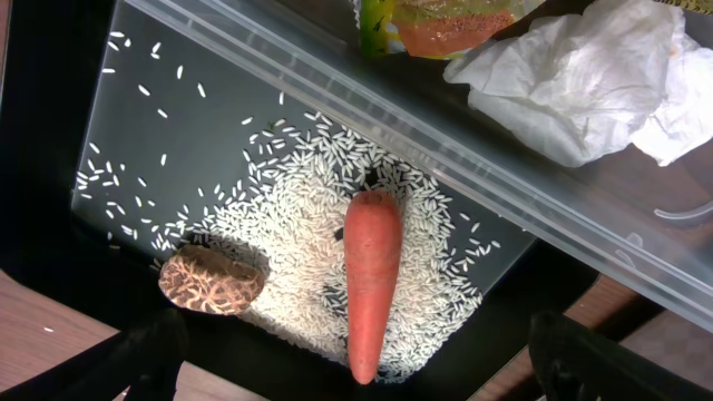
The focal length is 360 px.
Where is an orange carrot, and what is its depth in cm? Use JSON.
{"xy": [372, 222], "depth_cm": 17.6}
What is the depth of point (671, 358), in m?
0.23
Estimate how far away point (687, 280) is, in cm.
20.3
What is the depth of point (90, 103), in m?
0.20
